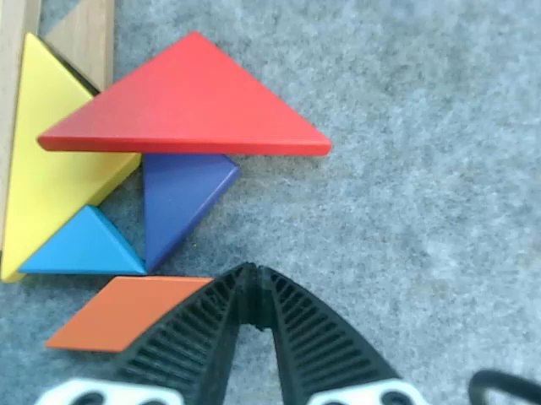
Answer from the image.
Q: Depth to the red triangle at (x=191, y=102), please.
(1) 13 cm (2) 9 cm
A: 1
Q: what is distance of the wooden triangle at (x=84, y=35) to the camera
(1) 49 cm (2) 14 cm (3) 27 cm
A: 2
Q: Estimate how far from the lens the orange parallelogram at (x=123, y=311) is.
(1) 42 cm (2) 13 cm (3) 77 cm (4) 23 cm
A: 2
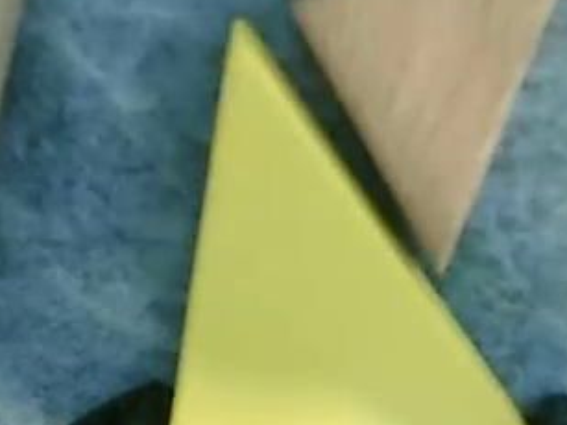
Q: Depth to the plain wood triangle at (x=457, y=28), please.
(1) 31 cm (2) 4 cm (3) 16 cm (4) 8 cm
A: 4
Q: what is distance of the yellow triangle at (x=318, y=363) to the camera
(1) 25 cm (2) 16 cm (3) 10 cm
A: 3
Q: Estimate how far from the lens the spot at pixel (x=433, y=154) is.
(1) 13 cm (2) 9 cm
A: 2
